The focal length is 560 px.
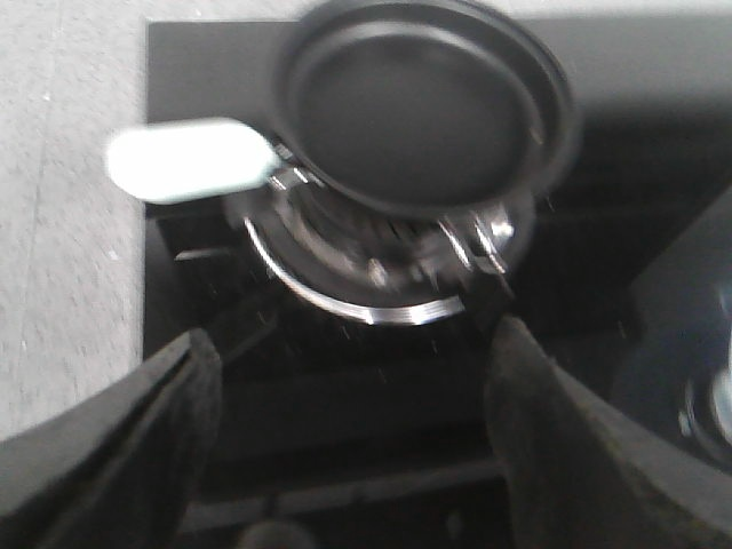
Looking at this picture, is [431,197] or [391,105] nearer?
[431,197]

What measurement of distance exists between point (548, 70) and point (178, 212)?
230 mm

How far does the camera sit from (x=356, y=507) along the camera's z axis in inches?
10.73

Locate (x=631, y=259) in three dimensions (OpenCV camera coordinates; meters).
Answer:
(0.167, 0.006, 0.357)

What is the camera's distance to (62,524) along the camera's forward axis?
2.46 inches

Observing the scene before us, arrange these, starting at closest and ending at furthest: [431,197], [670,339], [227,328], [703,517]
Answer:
[703,517] → [431,197] → [227,328] → [670,339]

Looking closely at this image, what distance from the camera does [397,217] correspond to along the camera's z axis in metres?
0.26

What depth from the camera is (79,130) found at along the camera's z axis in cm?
36.8

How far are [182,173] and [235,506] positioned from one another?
15.9 centimetres

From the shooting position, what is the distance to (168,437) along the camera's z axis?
88 millimetres

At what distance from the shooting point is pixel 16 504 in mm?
57

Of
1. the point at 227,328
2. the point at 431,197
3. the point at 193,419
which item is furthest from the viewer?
the point at 227,328

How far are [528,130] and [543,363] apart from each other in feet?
0.77

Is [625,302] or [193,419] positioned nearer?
[193,419]

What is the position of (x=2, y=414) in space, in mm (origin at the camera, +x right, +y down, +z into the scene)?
(-181, 82, 281)

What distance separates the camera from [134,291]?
31.8cm

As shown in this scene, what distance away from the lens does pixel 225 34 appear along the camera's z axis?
0.42 m

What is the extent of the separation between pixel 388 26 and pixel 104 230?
207 millimetres

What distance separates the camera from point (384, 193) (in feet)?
0.93

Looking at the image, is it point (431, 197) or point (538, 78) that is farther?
point (538, 78)

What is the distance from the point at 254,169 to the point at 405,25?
0.510ft

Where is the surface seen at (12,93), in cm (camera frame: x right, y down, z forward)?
(-23.7, -10.4, 37.7)

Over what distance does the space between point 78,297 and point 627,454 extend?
0.31m
